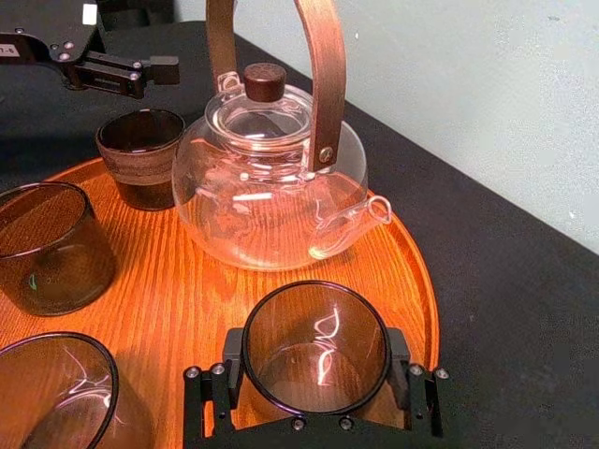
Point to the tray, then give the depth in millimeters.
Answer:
(187,281), 257 millimeters

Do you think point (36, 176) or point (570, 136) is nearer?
point (570, 136)

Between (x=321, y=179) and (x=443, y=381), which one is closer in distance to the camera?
(x=443, y=381)

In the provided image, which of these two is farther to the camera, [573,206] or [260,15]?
[260,15]

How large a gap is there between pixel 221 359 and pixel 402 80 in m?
0.345

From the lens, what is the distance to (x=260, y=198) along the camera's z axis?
0.733 feet

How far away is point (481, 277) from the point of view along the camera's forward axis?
10.69 inches

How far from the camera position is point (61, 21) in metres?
0.245

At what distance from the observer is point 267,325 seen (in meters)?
0.185

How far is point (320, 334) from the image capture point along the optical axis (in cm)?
20.3

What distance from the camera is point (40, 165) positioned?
1.175ft

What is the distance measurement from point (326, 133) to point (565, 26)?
0.214 meters

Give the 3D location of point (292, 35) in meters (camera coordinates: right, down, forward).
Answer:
(-0.014, -0.289, 0.542)

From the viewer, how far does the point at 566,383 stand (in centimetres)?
21.5

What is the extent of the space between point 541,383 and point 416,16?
0.340 metres

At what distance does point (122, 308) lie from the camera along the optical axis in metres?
0.239

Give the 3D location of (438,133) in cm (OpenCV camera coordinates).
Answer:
(14.5, -10.3, 38.9)

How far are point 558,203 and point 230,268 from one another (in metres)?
0.278
